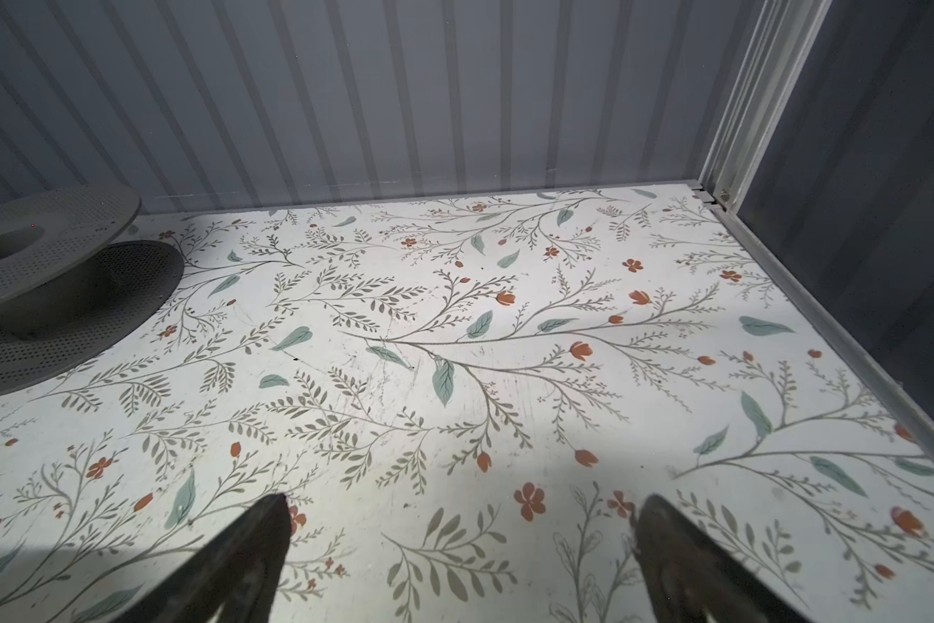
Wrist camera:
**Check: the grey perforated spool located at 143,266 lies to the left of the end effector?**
yes

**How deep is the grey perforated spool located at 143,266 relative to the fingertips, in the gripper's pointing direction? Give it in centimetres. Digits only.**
29.4

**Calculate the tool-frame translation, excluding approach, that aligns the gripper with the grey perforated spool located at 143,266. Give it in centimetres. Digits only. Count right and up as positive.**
[-32.9, -4.2]

